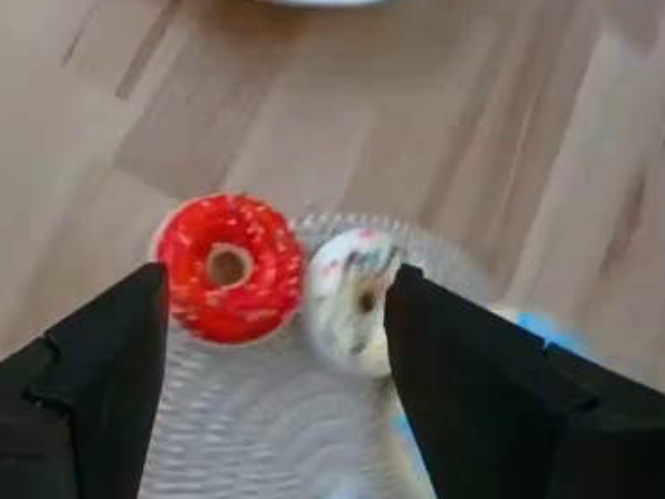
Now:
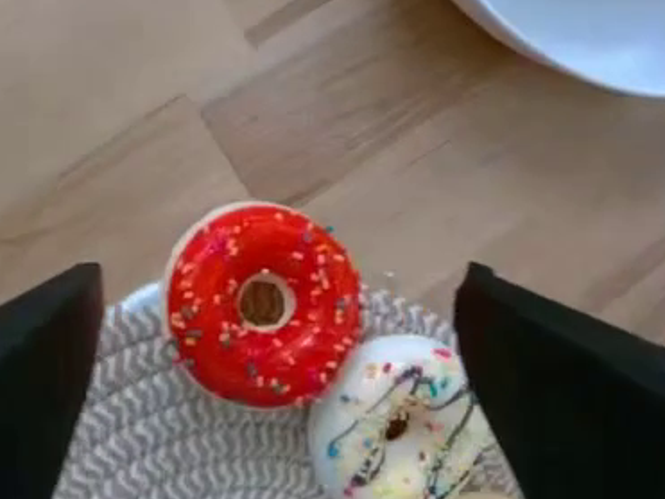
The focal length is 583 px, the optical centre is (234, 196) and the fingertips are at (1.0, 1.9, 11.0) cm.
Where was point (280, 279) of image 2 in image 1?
[230, 244]
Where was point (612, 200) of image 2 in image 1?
[430, 69]
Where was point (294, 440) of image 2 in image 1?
[306, 353]
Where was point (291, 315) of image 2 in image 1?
[251, 263]
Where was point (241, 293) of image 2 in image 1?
[209, 267]
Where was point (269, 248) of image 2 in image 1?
[211, 228]
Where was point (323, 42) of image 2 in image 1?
[172, 71]
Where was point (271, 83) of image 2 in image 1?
[152, 117]
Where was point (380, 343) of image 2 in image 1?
[323, 250]
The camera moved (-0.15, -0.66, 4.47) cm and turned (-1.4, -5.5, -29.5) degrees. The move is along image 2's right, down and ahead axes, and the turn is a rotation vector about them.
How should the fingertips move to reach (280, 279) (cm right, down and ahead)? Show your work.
Same point in image 1: (230, 244)
Lens distortion: small
Without the rotation = (230, 244) rotated by (1.4, 5.5, 29.5) degrees = (264, 236)
Parallax in y = 236 - 279 = -43 px
Pixels from centre = 236 - 196 = 40 px
Depth = (focal length * move down - pixels from centre * move ahead) / parallax = (583 * (-0.66) - 40 * 4.47) / (-43) = (-384.78 - 178.8) / (-43) = -563.58 / (-43) = 13.1 cm
Right of the camera = (x - centre x) * depth / focal length = (280 - 234) * 13.1 / 583 = 1.0 cm
Down from the camera = (y - centre y) * depth / focal length = (279 - 196) * 13.1 / 583 = 1.9 cm
Offset = (right, down, depth) - fingertips = (1.0, 1.9, 13.1) - (1.0, 1.9, 11.0) = (0.0, 0.0, 2.1) cm
If I closed now, would that point be between the fingertips? no
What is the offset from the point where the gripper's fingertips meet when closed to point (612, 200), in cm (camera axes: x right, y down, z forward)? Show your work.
Same point in image 1: (430, 69)
Lens distortion: small
Without the rotation = (430, 69) rotated by (1.4, 5.5, 29.5) degrees = (536, 182)
Parallax in x = 536 - 612 = -76 px
Pixels from centre = 536 - 234 = 302 px
Depth = (focal length * move right - pixels from centre * move ahead) / parallax = (583 * (-0.15) - 302 * 4.47) / (-76) = (-87.45 - 1349.94) / (-76) = -1437.39 / (-76) = 18.9 cm
Right of the camera = (x - centre x) * depth / focal length = (612 - 234) * 18.9 / 583 = 12.3 cm
Down from the camera = (y - centre y) * depth / focal length = (200 - 196) * 18.9 / 583 = 0.1 cm
Offset = (right, down, depth) - fingertips = (12.3, 0.1, 18.9) - (1.0, 1.9, 11.0) = (11.3, -1.8, 7.9) cm
If I closed now, would that point be between the fingertips? no
